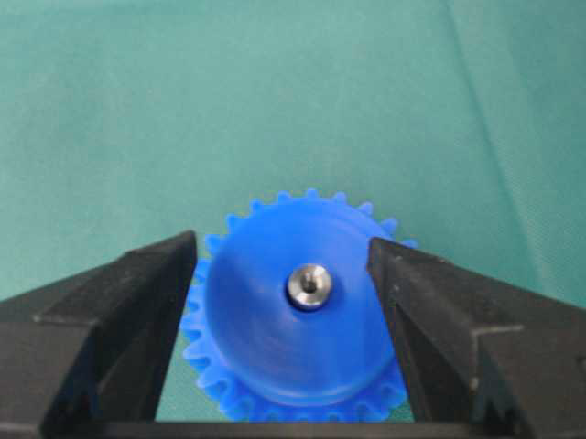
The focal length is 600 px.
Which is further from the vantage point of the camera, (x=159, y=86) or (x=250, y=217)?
(x=159, y=86)

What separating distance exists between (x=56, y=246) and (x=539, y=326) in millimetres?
181

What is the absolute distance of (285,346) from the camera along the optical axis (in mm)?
161

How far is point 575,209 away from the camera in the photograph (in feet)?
0.732

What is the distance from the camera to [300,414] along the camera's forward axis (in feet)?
0.552

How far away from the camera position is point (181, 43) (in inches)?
10.25

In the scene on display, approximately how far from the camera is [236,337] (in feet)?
0.533

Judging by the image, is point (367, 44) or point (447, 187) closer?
point (447, 187)

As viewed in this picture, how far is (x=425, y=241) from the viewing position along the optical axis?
0.220 m

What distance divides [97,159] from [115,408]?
0.469 feet

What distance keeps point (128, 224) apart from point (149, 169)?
24 mm

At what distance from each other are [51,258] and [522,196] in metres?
0.178

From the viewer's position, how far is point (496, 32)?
0.258 m

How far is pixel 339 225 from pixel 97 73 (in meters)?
0.142

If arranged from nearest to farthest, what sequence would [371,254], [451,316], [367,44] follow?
[451,316] < [371,254] < [367,44]

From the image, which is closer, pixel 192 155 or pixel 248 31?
pixel 192 155

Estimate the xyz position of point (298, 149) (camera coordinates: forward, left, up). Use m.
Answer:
(0.238, -0.003, 0.032)

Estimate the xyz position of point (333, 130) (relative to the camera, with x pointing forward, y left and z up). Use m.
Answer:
(0.241, -0.018, 0.040)

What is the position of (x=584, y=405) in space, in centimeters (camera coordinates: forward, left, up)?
(7.8, -3.9, -2.3)

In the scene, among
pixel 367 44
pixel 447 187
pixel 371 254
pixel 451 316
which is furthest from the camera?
pixel 367 44

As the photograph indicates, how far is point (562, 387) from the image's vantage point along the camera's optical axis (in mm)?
79

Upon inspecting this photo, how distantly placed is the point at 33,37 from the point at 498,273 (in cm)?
22.0

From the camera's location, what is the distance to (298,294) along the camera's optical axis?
6.47 inches
